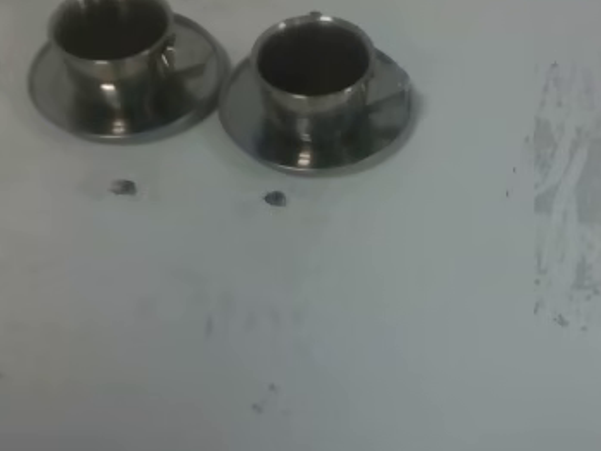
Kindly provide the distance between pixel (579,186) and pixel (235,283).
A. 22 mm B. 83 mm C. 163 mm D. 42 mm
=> C.
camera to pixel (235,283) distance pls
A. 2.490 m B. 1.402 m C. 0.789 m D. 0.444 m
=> D.
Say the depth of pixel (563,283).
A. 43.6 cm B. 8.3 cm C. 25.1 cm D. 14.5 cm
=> A.
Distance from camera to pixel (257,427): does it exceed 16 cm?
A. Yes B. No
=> A.
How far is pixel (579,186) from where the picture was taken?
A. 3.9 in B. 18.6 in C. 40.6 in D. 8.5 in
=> B.
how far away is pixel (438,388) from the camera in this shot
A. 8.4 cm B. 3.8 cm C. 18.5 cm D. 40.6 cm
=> D.
